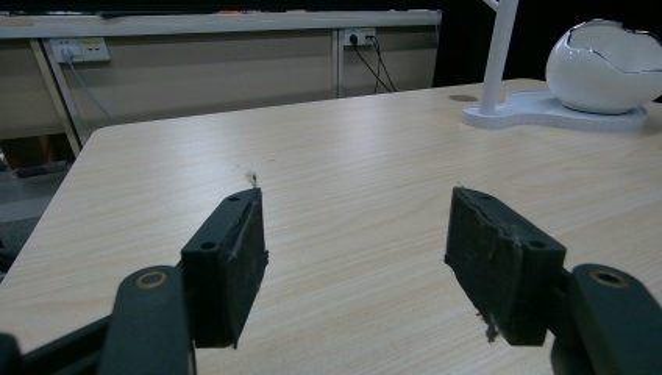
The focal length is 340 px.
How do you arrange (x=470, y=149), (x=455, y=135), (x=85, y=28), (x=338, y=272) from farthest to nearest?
(x=85, y=28), (x=455, y=135), (x=470, y=149), (x=338, y=272)

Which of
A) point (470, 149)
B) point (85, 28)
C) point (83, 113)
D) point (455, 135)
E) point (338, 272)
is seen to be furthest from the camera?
point (83, 113)

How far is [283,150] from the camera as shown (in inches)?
14.35

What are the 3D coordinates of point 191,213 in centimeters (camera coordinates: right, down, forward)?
(-10.5, 1.9, 25.4)

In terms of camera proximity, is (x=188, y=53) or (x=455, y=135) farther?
(x=188, y=53)

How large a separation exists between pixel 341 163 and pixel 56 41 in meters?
1.44

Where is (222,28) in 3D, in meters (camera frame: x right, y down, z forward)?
(-0.454, -0.663, 1.407)

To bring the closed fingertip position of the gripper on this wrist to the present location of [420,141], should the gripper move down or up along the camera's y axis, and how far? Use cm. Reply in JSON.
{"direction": "up", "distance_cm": 6.1}

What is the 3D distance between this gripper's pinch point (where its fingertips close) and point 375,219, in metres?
0.14

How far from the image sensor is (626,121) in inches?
16.39

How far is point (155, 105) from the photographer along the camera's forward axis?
1.47 meters

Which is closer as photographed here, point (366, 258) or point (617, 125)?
point (366, 258)

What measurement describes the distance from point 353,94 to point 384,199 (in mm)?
1612

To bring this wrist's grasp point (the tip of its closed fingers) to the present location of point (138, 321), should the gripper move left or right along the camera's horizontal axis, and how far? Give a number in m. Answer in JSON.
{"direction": "left", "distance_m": 0.041}

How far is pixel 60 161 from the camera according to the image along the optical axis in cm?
145.8

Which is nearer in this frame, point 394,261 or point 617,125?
point 394,261

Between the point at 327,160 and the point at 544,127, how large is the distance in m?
0.30

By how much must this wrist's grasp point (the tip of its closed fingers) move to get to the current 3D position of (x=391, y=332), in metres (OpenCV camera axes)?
(0.020, 0.063, 0.051)

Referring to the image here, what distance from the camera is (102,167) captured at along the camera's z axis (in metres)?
0.32

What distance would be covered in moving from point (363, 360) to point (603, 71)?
17.68 inches

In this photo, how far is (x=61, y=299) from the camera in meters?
0.18

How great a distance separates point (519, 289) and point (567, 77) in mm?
477

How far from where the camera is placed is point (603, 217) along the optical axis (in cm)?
25.5

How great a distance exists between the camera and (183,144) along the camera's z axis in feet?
1.25

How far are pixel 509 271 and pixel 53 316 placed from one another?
211 mm

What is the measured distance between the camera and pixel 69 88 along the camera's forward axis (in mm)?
1319

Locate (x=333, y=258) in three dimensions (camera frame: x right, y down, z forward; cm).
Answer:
(0.1, 4.4, 21.1)
